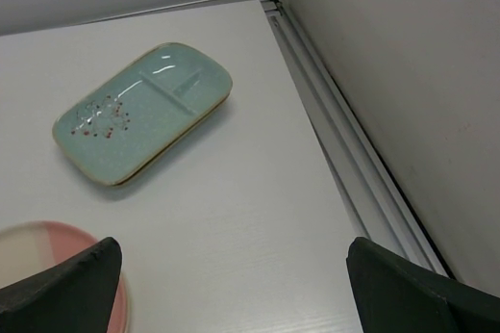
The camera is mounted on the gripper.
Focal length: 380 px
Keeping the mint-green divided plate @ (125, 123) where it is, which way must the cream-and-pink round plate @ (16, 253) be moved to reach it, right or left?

Right.

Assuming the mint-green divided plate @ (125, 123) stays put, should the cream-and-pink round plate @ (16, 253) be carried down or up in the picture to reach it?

Up.

